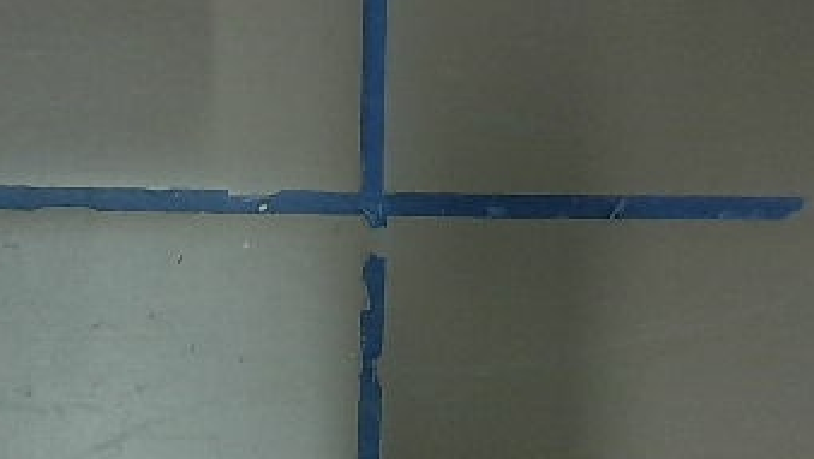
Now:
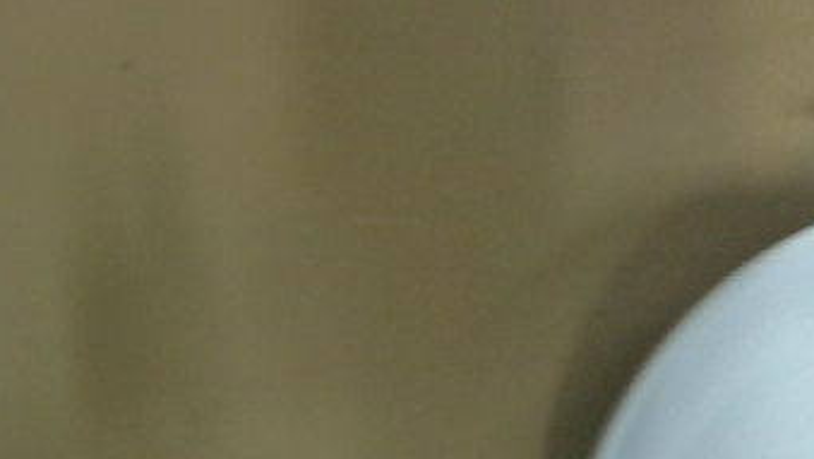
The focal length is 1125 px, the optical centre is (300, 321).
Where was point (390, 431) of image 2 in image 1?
[653, 25]
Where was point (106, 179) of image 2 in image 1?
out of view
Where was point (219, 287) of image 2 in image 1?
out of view
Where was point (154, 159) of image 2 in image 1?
out of view
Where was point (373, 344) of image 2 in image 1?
out of view
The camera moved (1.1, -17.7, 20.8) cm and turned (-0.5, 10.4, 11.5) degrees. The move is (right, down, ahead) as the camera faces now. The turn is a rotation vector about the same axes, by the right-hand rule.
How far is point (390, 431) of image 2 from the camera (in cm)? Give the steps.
Match in image 1: (653, 25)
Lens distortion: small
With the camera's turn undone = (653, 25) rotated by (0.5, -10.4, -11.5) degrees = (377, -18)
Parallax in y = -18 - 431 = -449 px
Pixels from centre = -18 - 321 = -339 px
Depth = (focal length * move down - pixels from centre * move ahead) / parallax = (1125 * (-17.7) - (-339) * 20.8) / (-449) = (-19912.5 - (-7051.2)) / (-449) = -12861.3 / (-449) = 28.6 cm
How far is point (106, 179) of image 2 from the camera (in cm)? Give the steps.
Match in image 1: out of view, so can't triangulate
Estimated depth ~ 26.2 cm
